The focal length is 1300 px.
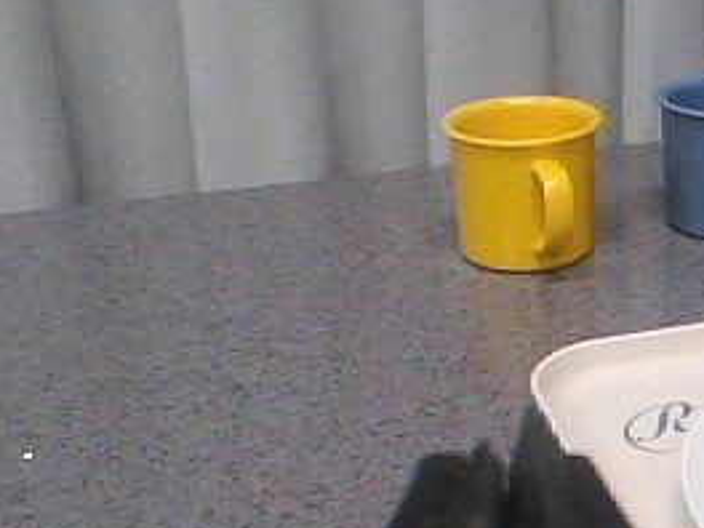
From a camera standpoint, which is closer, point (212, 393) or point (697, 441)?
point (697, 441)

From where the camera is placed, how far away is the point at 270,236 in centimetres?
71.1

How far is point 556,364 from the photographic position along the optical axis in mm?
511

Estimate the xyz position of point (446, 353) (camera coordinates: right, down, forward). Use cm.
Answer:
(4.0, 3.8, 55.6)

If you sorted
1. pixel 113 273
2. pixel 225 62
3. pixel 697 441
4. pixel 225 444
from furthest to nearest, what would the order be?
pixel 225 62
pixel 113 273
pixel 225 444
pixel 697 441

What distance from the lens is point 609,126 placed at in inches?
32.36

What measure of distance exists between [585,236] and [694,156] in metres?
0.069

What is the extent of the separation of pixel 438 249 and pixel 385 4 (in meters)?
0.185

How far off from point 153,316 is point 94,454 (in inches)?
5.08

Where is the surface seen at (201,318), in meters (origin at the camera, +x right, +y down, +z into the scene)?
(-0.069, 0.025, 0.617)

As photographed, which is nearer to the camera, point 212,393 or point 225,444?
point 225,444

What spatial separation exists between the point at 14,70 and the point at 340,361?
0.990 ft

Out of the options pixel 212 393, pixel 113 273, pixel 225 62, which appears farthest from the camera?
pixel 225 62

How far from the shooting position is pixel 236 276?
662 millimetres

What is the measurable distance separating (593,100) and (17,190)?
350 mm

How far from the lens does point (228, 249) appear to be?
2.296 ft

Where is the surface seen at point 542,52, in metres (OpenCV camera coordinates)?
(0.117, -0.131, 0.798)

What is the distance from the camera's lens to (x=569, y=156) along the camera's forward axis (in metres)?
0.606

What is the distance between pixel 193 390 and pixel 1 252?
223 millimetres

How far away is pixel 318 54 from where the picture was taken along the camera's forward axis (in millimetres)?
777

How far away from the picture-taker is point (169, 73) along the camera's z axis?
30.66 inches

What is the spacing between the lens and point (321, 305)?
0.617 metres
